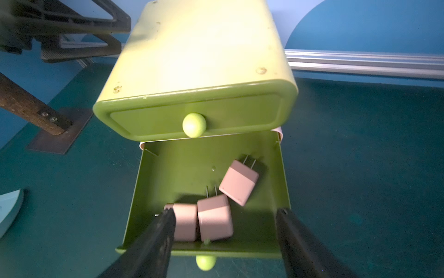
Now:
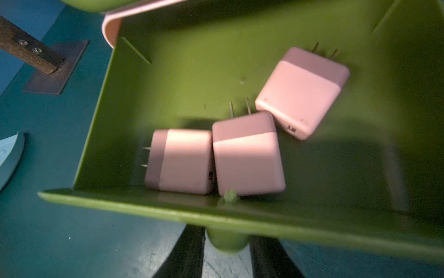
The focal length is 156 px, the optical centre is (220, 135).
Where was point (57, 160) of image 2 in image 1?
[58, 214]
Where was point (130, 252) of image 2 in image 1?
out of view
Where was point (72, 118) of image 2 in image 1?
[75, 176]
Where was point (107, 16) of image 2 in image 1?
[141, 142]
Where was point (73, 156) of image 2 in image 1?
[74, 211]
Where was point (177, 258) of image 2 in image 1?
on the gripper
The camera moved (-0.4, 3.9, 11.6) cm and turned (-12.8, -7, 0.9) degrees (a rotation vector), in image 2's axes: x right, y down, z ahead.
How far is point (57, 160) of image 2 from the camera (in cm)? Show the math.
Match in image 1: (58, 214)
Lens distortion: small, but non-square pixels can throw off triangulation
Depth ≈ 28.1 cm
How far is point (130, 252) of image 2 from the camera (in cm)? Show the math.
Match in image 1: out of view, so can't triangulate
Depth ≈ 19.7 cm
